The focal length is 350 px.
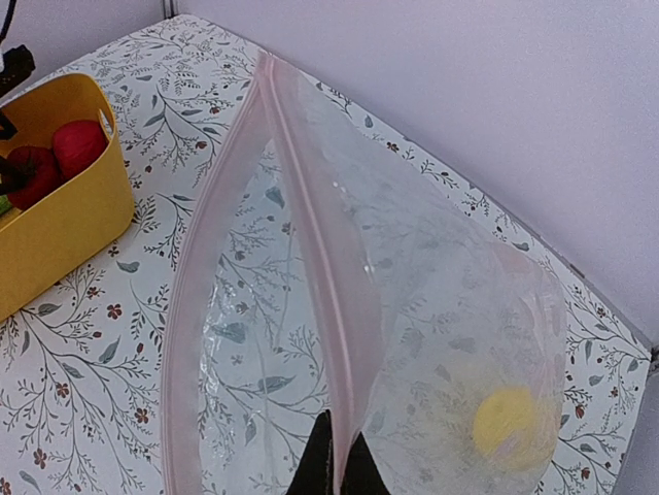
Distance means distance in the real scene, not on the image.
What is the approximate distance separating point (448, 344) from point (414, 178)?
8.44 inches

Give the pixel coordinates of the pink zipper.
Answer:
(309,237)

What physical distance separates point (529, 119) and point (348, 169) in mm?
234

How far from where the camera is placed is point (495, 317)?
340 mm

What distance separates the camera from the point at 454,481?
0.25 meters

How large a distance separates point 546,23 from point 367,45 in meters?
0.25

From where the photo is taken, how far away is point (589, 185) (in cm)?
34.4

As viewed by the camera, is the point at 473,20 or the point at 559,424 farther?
the point at 473,20

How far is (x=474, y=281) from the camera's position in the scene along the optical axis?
0.36 metres

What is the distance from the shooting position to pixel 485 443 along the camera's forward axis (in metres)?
0.27

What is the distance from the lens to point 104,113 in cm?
30.2

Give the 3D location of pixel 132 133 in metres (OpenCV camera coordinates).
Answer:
(-0.274, -0.153, 0.415)

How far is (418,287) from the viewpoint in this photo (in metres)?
0.35

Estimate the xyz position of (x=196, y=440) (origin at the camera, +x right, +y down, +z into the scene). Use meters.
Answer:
(-0.112, 0.163, 0.247)

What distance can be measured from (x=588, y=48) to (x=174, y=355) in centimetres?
50.6

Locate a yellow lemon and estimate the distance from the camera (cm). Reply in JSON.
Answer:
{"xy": [506, 423], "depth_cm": 27.6}

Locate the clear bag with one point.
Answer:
(413, 309)

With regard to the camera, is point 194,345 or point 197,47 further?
point 197,47

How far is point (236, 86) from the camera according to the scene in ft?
1.62

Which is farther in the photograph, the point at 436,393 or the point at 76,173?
the point at 76,173
